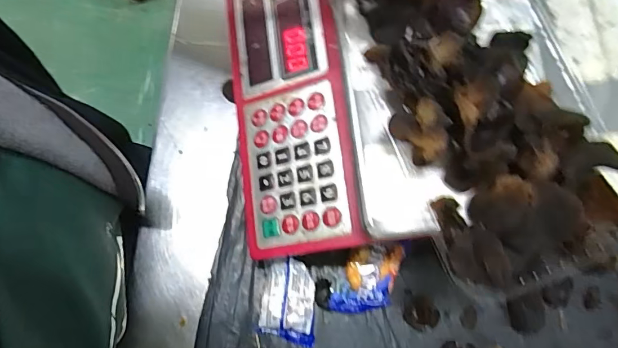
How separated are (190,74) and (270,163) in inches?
5.53

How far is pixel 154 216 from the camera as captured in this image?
0.386m

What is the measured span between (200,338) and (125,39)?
1171 mm

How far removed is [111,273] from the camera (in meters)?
0.304

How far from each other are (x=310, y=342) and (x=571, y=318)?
0.740ft

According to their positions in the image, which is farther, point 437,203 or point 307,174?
point 307,174

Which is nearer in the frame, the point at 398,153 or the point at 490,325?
the point at 398,153

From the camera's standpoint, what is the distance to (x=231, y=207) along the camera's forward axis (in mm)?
387

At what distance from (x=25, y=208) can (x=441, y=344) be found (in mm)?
322

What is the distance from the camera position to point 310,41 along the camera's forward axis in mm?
350

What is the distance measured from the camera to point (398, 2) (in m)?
0.297

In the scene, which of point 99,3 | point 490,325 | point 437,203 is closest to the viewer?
point 437,203

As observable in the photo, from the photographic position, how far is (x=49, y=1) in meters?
1.288

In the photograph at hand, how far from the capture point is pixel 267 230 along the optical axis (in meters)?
0.339

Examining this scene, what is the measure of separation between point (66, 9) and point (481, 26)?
135.3 centimetres

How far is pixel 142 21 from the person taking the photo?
1.294 meters

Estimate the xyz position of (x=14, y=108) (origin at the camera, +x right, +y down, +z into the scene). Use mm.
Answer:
(-158, -35, 230)

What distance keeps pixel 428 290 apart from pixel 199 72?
0.958 feet

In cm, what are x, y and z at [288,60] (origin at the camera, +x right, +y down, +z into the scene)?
(-1.7, -9.3, 35.6)

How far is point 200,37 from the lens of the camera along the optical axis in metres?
0.426

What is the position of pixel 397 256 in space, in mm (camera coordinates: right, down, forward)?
(74, 69, 364)

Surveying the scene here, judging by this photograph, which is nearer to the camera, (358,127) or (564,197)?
(564,197)

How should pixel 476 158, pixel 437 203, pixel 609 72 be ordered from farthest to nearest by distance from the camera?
1. pixel 609 72
2. pixel 437 203
3. pixel 476 158
